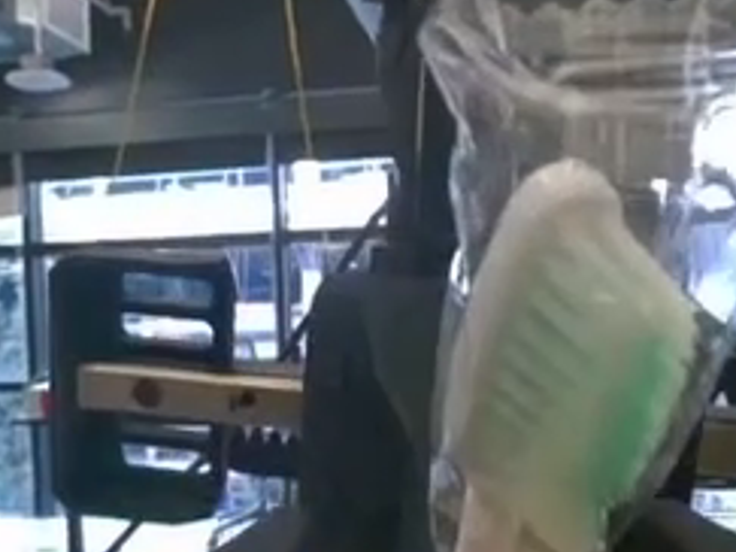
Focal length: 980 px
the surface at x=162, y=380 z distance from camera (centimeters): 19.8
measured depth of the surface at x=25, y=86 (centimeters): 498.2
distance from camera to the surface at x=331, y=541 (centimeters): 17.9
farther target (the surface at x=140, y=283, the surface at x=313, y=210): surface at x=313, y=210
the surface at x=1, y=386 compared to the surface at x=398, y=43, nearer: surface at x=398, y=43
